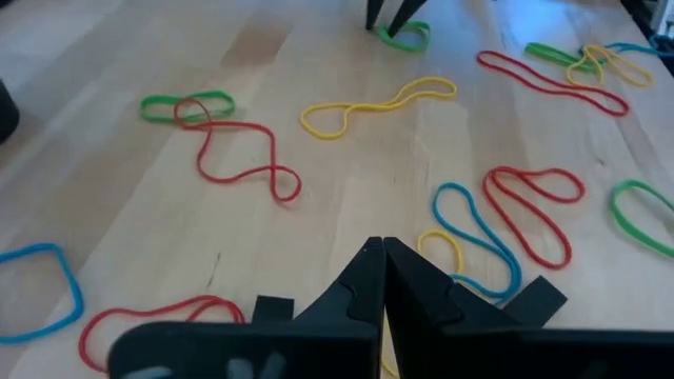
The camera is separated from the surface at <481, 186> by 25.7 cm.
Of the two, the surface at <304, 220> and the surface at <462, 147>, the farther is the surface at <462, 147>.
Of the pair the surface at <275, 215> and the surface at <278, 310>, the one farther out is the surface at <275, 215>.
The surface at <17, 276> lies at roughly 19.0 cm from the camera.
